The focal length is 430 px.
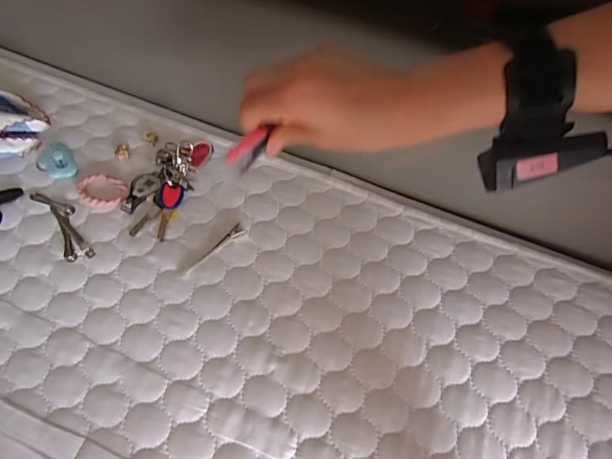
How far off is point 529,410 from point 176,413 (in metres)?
0.324

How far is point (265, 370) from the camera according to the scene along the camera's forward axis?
1.350 ft

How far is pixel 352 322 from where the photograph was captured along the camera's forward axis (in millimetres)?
440

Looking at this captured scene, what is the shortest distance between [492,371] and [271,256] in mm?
247

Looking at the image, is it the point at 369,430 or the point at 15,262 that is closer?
the point at 369,430

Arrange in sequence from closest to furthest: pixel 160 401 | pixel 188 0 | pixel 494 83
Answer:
pixel 494 83, pixel 160 401, pixel 188 0

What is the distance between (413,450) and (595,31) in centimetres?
34.4

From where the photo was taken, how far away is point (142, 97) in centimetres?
57.9

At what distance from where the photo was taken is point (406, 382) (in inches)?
16.29

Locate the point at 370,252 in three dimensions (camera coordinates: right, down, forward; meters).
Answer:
(0.071, 0.025, 0.480)

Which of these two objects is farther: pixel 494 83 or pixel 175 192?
pixel 175 192

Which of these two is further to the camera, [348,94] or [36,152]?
[36,152]

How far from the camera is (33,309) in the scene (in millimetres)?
425

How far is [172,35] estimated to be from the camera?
478 millimetres

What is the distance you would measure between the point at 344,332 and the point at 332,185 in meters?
0.177

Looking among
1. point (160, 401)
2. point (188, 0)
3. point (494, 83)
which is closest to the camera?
point (494, 83)

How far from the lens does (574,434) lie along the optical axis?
0.397 meters

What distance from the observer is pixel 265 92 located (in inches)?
11.77

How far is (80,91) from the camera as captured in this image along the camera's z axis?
57.1 centimetres

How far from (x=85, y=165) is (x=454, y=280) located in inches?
17.73

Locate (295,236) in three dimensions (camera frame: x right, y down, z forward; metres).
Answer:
(-0.012, 0.007, 0.485)

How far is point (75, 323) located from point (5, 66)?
0.411 m

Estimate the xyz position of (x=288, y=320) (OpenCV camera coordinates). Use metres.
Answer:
(-0.019, 0.093, 0.436)
